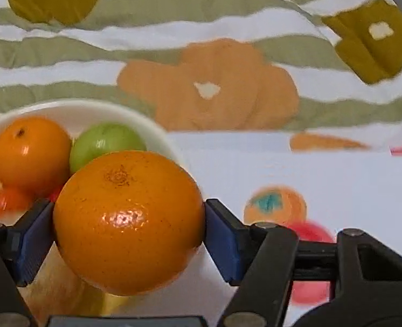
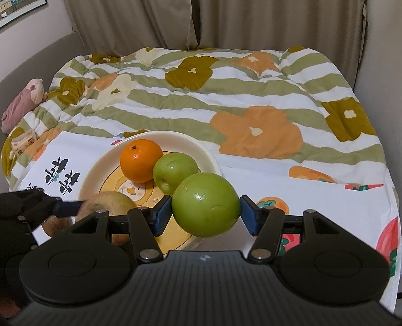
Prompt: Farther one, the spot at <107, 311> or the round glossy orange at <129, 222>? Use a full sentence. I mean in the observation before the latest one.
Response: When the spot at <107, 311> and the round glossy orange at <129, 222> are compared by camera distance, the farther is the spot at <107, 311>.

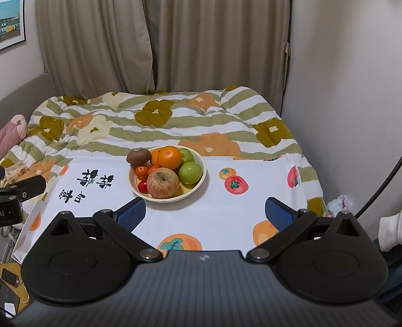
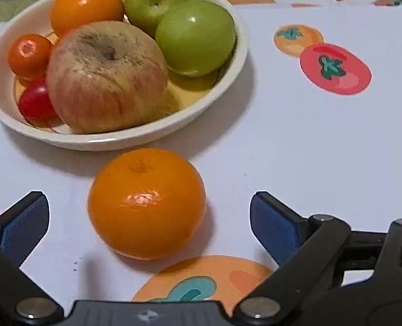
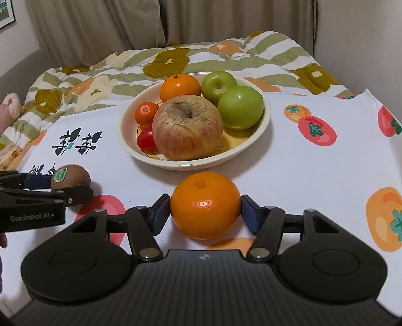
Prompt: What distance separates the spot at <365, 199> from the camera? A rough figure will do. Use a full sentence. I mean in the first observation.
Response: The distance from the camera to the spot at <365, 199> is 30 cm.

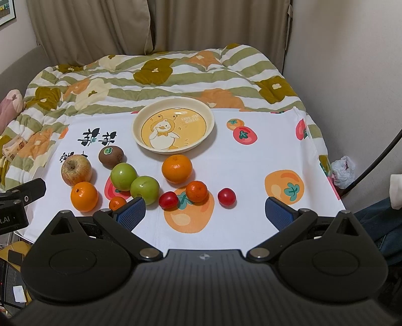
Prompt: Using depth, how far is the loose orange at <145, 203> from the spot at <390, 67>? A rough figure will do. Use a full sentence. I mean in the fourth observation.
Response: The straight-line distance between the loose orange at <145, 203> and the spot at <390, 67> is 24 cm.

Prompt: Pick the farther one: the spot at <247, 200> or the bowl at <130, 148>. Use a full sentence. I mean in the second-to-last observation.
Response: For the spot at <247, 200> versus the bowl at <130, 148>, the deeper object is the bowl at <130, 148>.

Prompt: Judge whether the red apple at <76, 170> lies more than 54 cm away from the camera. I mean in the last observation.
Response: no

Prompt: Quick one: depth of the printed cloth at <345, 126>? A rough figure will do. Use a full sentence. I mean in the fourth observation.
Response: The distance from the camera to the printed cloth at <345, 126> is 25 cm.

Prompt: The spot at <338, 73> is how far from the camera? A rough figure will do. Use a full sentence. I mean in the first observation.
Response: The distance from the camera to the spot at <338, 73> comes out to 64 cm.

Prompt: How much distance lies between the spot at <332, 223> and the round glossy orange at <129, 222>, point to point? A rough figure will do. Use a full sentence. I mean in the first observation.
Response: From the spot at <332, 223> to the round glossy orange at <129, 222> it is 21 cm.

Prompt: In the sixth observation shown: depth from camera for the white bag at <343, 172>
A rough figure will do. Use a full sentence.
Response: Seen from the camera, the white bag at <343, 172> lies at a depth of 68 cm.

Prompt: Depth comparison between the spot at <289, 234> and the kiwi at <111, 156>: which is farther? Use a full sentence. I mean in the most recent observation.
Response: In terms of distance to the camera, between the spot at <289, 234> and the kiwi at <111, 156> the larger belongs to the kiwi at <111, 156>.

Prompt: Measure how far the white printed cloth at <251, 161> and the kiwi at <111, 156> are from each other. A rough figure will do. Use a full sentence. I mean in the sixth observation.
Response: In the real scene, the white printed cloth at <251, 161> and the kiwi at <111, 156> are separated by 31 cm, point to point.

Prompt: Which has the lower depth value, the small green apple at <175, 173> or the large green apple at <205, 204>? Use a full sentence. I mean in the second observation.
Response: Of the small green apple at <175, 173> and the large green apple at <205, 204>, the lower depth value goes to the large green apple.

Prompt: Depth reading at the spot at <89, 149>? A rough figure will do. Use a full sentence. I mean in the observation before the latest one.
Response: From where the picture was taken, the spot at <89, 149> is about 26 cm away.

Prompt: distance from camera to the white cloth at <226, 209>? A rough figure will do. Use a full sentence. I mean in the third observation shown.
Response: Relative to the camera, the white cloth at <226, 209> sits at a depth of 41 cm.

